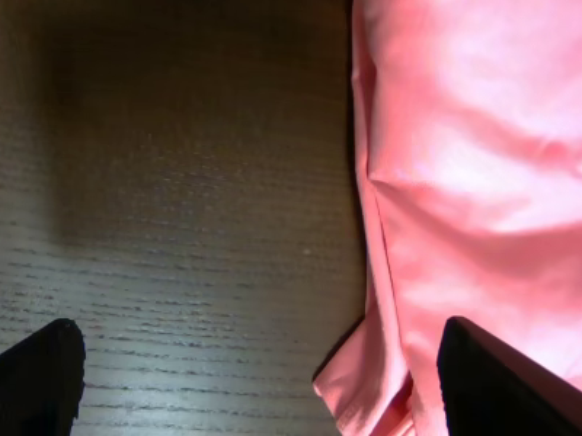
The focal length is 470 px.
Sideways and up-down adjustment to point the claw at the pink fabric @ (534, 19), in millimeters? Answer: 91 millimetres right, 51 millimetres up
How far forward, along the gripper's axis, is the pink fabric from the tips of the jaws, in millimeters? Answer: approximately 88 millimetres
